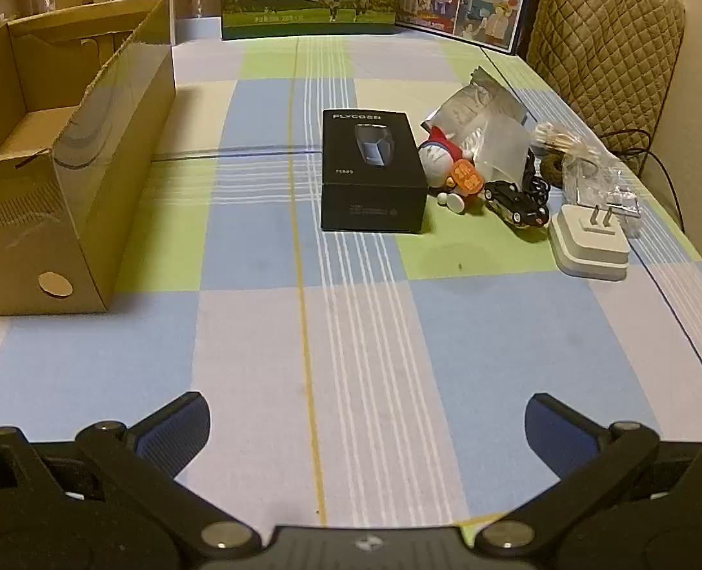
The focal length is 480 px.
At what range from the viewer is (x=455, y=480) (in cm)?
24.0

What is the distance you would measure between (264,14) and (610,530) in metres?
0.735

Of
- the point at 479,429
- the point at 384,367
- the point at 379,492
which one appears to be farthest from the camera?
the point at 384,367

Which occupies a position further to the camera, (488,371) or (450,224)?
(450,224)

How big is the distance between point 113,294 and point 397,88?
0.415 m

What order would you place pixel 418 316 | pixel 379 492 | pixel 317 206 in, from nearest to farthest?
pixel 379 492
pixel 418 316
pixel 317 206

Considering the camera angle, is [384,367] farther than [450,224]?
No

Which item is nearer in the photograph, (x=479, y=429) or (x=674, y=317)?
(x=479, y=429)

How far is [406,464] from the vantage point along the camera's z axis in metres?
0.246

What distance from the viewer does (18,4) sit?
1176 mm

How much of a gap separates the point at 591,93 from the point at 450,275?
2.477ft

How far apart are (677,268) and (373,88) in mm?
398

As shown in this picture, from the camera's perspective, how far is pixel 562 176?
1.421 feet

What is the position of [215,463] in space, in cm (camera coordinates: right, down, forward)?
(-7.3, 9.5, 23.7)

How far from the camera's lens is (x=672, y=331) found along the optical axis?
12.59 inches

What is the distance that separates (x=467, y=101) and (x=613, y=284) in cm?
22.1

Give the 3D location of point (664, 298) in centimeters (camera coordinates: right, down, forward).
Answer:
(26.5, 1.2, 34.5)

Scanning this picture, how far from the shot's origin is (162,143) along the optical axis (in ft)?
1.454

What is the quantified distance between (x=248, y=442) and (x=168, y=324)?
99 millimetres

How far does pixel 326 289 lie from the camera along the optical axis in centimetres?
32.9

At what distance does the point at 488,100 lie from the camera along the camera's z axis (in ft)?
1.470

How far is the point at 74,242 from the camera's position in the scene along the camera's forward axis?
9.72 inches

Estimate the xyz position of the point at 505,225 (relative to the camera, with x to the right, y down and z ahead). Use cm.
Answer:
(13.0, -5.0, 39.1)
